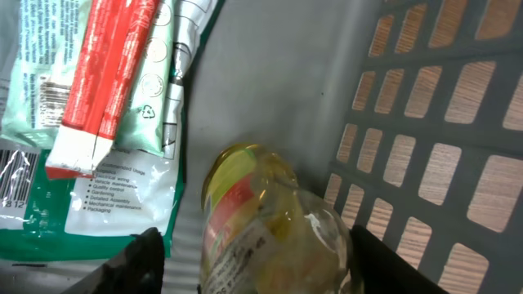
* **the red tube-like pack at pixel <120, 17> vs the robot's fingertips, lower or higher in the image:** Higher.
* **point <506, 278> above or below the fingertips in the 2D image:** Below.
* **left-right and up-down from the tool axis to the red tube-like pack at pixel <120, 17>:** 7.0 cm left / 7.3 cm up.
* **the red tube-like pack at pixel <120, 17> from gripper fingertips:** 12.5 cm.
